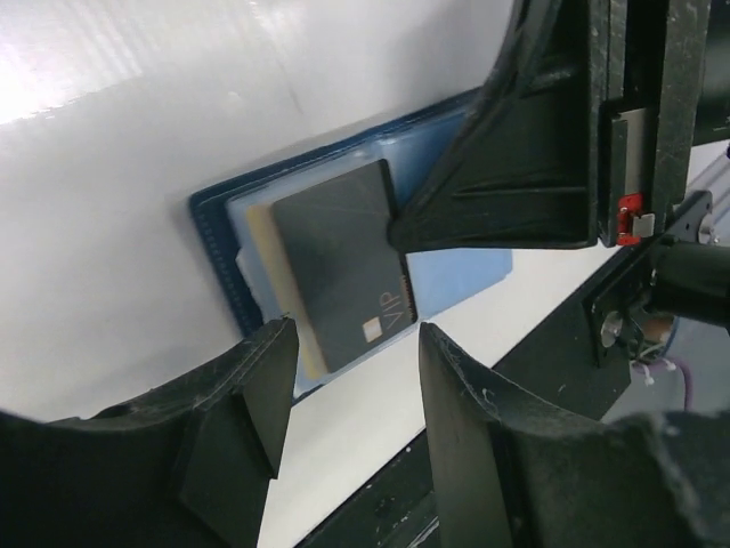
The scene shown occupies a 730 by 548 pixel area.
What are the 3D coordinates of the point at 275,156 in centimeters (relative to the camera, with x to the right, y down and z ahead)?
(-3.8, -4.8, 17.7)

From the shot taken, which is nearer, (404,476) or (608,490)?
(608,490)

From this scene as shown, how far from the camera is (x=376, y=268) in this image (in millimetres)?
203

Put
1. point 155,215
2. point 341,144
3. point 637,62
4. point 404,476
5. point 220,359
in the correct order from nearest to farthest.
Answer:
point 220,359, point 637,62, point 155,215, point 341,144, point 404,476

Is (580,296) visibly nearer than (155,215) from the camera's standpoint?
No

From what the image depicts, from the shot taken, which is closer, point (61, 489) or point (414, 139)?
point (61, 489)

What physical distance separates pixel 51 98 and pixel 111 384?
0.097m

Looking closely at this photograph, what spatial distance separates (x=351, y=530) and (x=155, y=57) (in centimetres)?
24.2

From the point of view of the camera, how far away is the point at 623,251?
349 mm

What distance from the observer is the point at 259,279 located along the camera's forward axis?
17.8 cm

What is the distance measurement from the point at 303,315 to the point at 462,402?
119 mm

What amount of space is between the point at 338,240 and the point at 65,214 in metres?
0.096

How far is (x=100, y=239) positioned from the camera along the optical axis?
0.489 ft

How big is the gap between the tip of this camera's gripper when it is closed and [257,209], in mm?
59

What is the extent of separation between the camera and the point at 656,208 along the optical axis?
0.493ft

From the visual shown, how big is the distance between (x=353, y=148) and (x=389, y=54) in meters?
0.050

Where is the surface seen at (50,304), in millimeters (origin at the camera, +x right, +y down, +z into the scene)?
(-105, 8, 145)

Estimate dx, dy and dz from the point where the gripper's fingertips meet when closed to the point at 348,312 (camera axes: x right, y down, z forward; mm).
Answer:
(-5, -1, 52)

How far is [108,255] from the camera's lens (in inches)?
5.96

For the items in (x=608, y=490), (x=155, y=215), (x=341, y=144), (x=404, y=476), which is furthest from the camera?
(x=404, y=476)

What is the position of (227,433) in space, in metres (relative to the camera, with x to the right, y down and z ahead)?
(-0.026, 0.028, 0.081)

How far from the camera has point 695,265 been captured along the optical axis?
0.340 meters

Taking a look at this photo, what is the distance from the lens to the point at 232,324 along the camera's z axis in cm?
18.2

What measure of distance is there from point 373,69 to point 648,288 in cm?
30.1

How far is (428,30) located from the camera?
20.4 centimetres

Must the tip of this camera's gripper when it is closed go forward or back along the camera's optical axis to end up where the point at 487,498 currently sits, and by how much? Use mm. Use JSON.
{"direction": "back", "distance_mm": 89}

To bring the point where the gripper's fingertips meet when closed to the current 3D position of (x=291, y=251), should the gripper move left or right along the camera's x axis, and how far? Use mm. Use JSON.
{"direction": "left", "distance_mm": 27}
